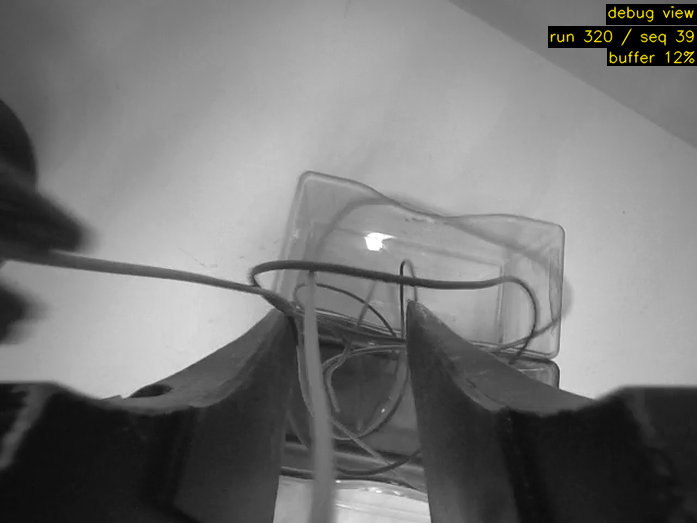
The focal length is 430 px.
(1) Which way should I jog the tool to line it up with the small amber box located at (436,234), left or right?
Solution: Right.
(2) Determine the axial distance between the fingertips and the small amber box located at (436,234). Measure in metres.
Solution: 0.118 meters.
